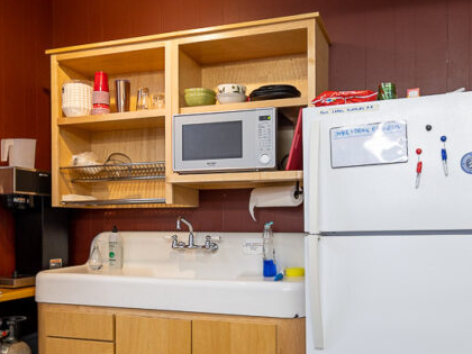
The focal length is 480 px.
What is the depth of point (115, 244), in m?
3.078
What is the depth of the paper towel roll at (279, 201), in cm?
273.2
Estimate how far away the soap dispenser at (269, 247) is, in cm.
273.0
